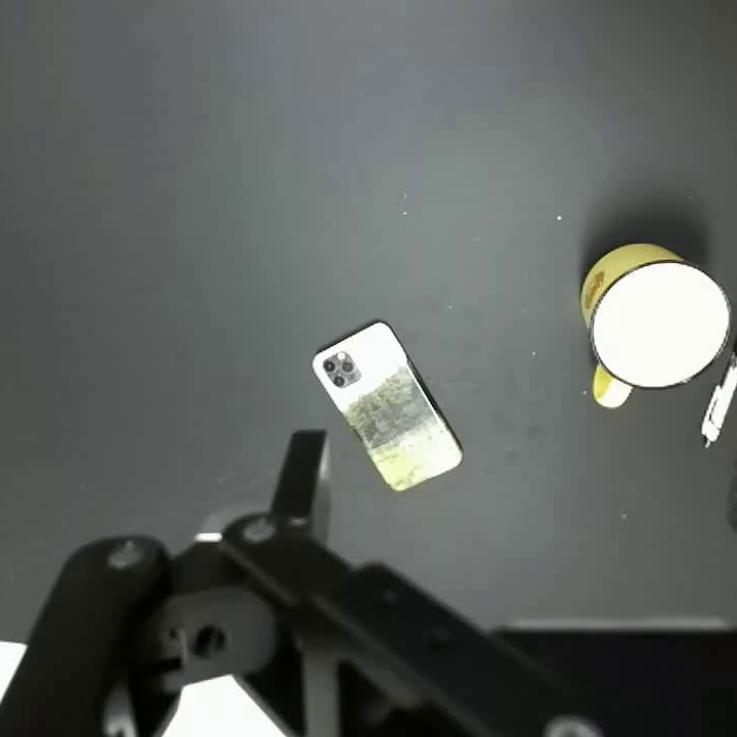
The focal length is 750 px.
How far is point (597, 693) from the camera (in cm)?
8.1
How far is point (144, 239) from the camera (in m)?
0.62
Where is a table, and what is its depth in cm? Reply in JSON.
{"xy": [123, 205], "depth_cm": 61.3}
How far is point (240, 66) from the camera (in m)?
0.57
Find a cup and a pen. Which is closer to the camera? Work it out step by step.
Cup: pixel (656, 322), depth ≈ 52.6 cm
Pen: pixel (734, 369), depth ≈ 62.3 cm
Depths: 52.6 < 62.3
Closer: cup
